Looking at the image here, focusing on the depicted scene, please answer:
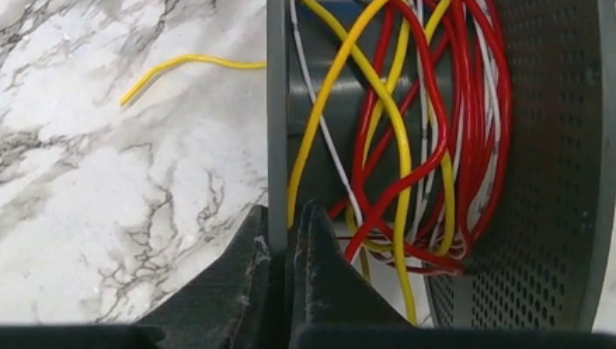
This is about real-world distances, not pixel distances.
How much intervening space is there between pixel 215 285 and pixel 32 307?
26.3 cm

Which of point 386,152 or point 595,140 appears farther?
point 386,152

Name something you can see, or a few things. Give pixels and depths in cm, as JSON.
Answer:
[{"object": "spool", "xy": [549, 79], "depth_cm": 15.1}]

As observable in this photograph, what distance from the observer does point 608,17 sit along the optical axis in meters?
0.13

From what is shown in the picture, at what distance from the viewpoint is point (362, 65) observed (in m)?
0.18

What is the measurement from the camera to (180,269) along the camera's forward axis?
31.4cm

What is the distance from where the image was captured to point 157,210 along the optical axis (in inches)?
12.48

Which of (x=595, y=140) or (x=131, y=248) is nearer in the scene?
(x=595, y=140)

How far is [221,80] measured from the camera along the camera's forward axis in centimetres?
31.9

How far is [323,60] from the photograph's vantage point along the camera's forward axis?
175 millimetres

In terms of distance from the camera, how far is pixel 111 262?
317 mm

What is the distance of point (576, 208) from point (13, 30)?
1.008ft

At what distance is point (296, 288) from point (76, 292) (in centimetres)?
25.5

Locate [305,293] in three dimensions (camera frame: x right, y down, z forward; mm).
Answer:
(0, 17, 91)

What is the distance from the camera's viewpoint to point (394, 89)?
0.619 ft

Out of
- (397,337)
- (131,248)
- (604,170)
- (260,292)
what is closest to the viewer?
(397,337)

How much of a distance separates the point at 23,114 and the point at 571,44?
11.22 inches

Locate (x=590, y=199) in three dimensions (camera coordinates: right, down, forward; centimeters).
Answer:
(6.2, 0.6, 13.3)
